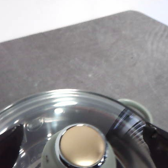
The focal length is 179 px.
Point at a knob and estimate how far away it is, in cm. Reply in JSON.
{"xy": [82, 149], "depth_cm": 14.9}
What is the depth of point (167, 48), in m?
0.68
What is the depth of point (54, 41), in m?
0.62
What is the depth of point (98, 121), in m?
0.27
